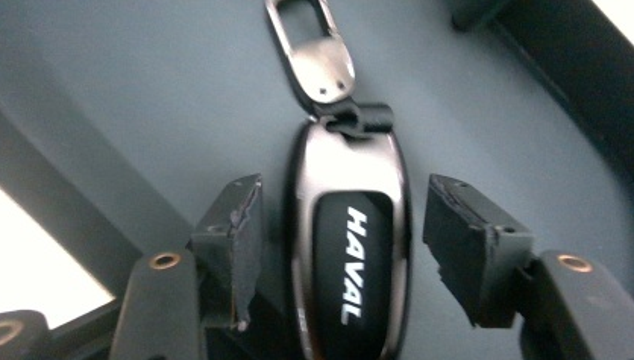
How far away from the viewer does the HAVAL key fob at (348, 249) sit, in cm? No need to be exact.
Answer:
9 centimeters
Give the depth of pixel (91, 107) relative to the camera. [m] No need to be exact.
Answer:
0.11 meters
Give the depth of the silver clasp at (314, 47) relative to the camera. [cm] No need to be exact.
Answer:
12 centimeters
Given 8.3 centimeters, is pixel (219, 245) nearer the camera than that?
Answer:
Yes
